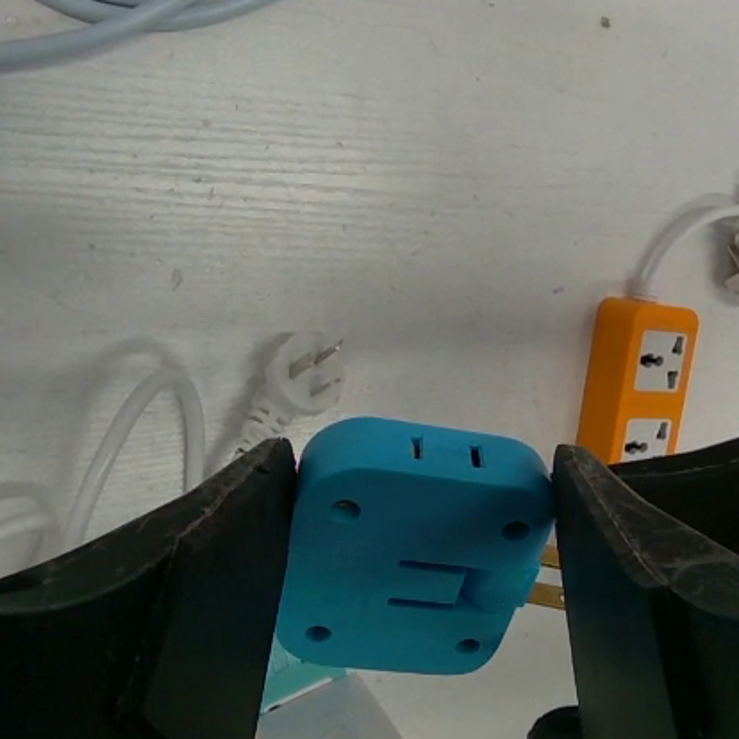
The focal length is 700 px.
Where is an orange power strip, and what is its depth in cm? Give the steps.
Position in the image: (645, 340)
Opposite edges: (587, 374), (685, 392)
Size in pixels = sqrt((685 - 587)**2 + (392 - 374)**2) = 100 px
True size ~ 5.8 cm
Depth = focal length * true size / size in pixels = 700 * 5.8 / 100 = 40.6 cm
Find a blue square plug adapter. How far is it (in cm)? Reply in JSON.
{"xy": [422, 522], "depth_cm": 14.2}
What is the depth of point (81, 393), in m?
0.281
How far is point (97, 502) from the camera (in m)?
0.292
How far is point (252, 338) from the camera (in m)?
0.310
